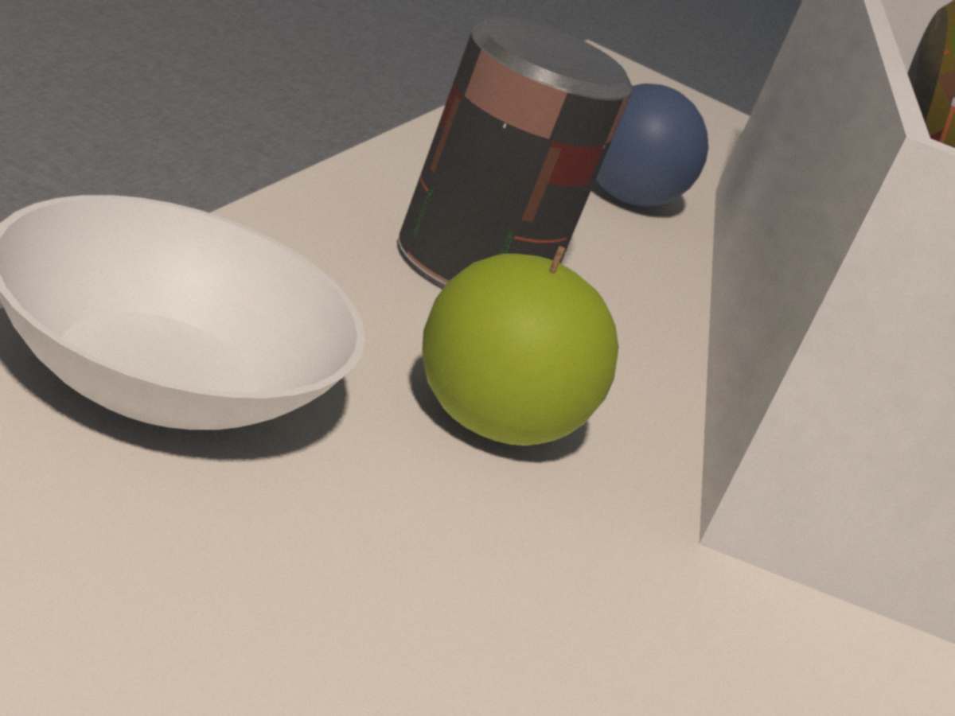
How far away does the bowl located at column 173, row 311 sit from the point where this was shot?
58.8 centimetres
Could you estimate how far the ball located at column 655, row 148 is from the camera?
83.0 centimetres
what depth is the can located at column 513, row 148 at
66.1 centimetres
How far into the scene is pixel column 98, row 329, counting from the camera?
56.3 centimetres
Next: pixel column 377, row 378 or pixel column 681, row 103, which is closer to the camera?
pixel column 377, row 378
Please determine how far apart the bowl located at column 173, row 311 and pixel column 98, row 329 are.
3.4 centimetres
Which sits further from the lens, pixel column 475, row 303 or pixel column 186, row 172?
pixel column 186, row 172
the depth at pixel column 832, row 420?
55.7 centimetres
